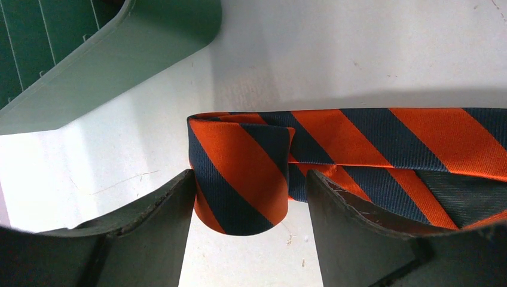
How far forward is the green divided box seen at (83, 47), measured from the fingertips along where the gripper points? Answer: About 5.3 cm.
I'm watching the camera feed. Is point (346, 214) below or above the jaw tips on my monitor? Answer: Below.
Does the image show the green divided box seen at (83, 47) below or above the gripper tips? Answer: Above.
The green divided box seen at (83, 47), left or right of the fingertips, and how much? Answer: Left by 9.5 cm.
